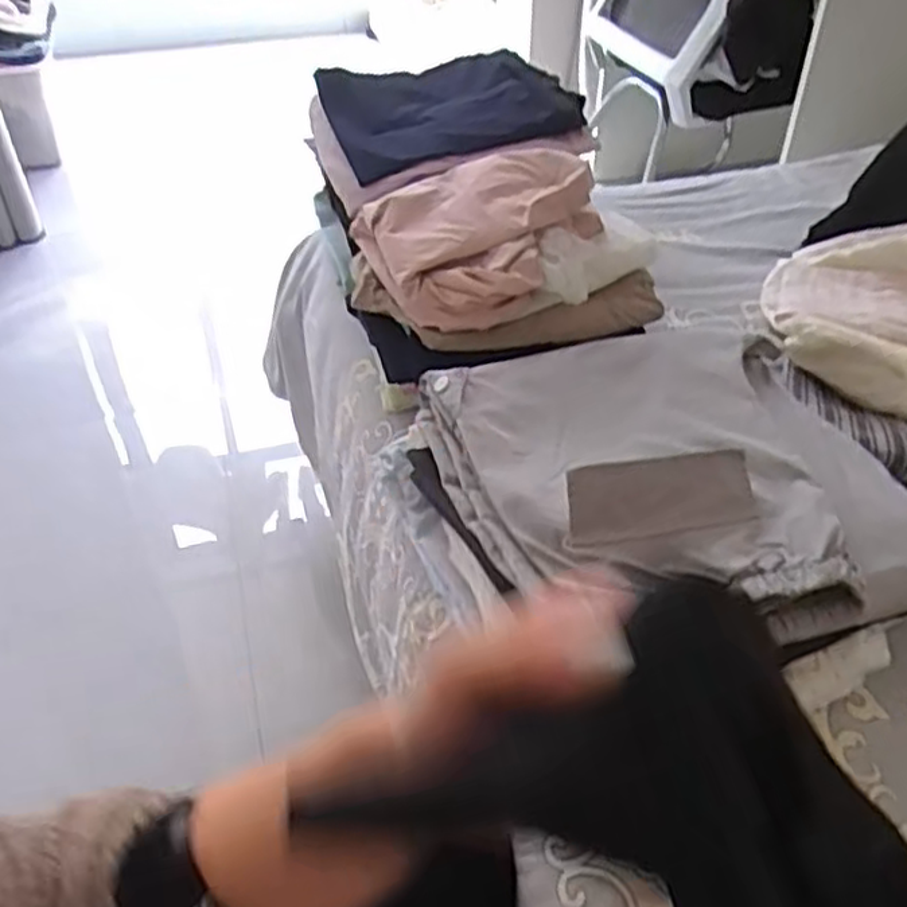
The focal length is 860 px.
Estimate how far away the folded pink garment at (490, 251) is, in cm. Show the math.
Endpoints: (369, 267), (592, 176)
Physical size ≈ 23.5 cm
Apparent size = √((592 − 369)² + (267 − 176)²) = 241 px
Depth = focal length × physical size / apparent size = 860 × 23.5 / 241 = 83.9 cm
